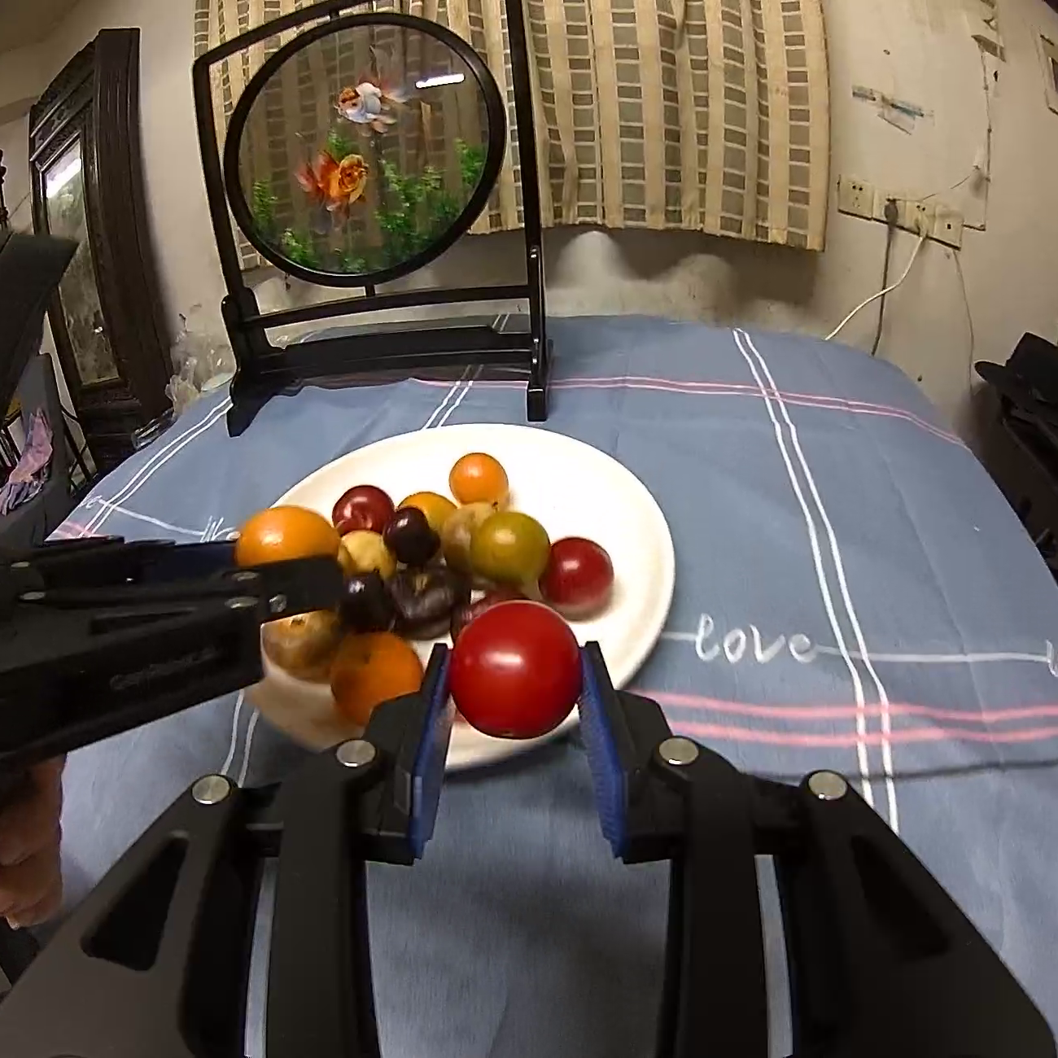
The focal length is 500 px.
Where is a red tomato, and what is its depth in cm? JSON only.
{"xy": [516, 670], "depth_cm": 10.3}
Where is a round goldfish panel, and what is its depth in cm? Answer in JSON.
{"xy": [364, 147], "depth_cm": 35.2}
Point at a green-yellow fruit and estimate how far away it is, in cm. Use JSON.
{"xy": [510, 548], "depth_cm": 22.6}
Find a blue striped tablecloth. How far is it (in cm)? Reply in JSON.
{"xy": [811, 505], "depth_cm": 30.0}
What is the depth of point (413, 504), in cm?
28.4
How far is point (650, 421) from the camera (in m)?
0.400
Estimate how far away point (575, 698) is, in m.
0.108
